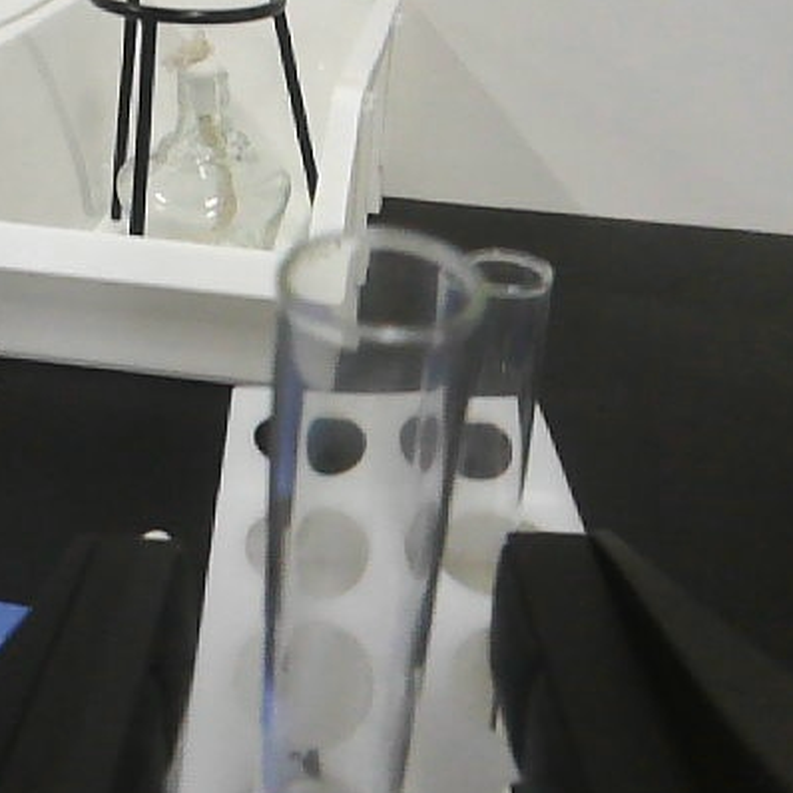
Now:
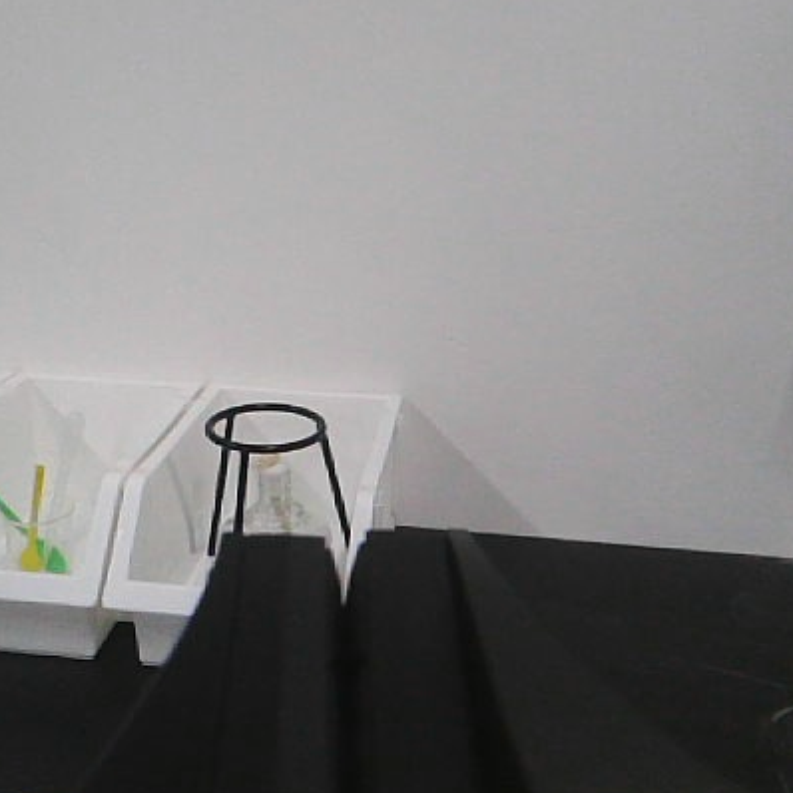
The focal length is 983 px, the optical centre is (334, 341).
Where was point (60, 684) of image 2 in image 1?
out of view
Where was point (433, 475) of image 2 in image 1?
[438, 120]
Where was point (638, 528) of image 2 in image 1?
[720, 203]
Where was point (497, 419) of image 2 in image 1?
[539, 34]
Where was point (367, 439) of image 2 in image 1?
[347, 55]
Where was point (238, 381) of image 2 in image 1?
out of view
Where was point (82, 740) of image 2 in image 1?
out of view
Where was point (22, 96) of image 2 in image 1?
out of view
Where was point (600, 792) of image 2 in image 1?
on the gripper
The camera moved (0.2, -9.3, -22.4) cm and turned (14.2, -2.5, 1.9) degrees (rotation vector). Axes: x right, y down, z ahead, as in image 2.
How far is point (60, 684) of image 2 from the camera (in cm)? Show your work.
Same point in image 1: out of view, so can't triangulate
Estimated depth ~ 59.4 cm
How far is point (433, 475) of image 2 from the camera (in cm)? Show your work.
Same point in image 1: (438, 120)
Lens distortion: small
With the camera's turn undone = (438, 120) rotated by (-14.2, 2.5, -1.9) degrees = (475, 363)
Disparity in y = 363 - 475 = -112 px
Pixels from centre = 363 - 341 = 22 px
Depth = (focal length * move down - pixels from centre * move ahead) / disparity = (983 * (-9.3) - 22 * (-22.4)) / (-112) = (-9141.9 - (-492.8)) / (-112) = -8649.1 / (-112) = 77.2 cm
